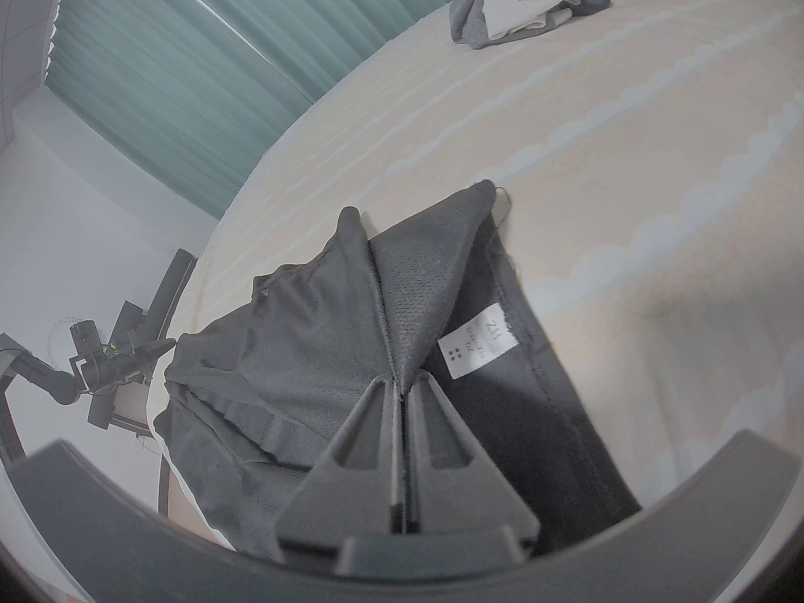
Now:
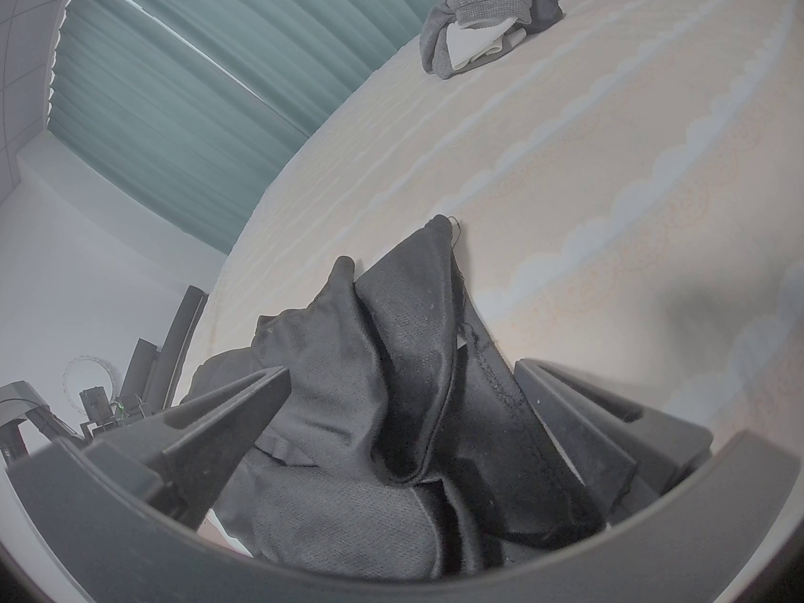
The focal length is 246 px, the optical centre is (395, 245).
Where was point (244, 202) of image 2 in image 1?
[241, 166]
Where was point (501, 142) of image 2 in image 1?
[552, 117]
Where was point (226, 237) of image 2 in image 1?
[220, 204]
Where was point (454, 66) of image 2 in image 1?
[491, 35]
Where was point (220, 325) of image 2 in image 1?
[208, 292]
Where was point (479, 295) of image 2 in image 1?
[533, 284]
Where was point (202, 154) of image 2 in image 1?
[201, 114]
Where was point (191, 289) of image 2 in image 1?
[180, 252]
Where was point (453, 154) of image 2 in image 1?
[492, 124]
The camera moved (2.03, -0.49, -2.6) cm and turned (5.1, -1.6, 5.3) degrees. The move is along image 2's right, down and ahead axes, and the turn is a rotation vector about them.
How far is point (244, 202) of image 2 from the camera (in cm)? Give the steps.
Same point in image 1: (241, 166)
Lens distortion: too large to triangulate
Estimated depth ≈ 194.9 cm
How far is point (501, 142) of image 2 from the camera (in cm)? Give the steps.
Same point in image 1: (552, 117)
Lens distortion: too large to triangulate
Estimated depth ≈ 16.0 cm
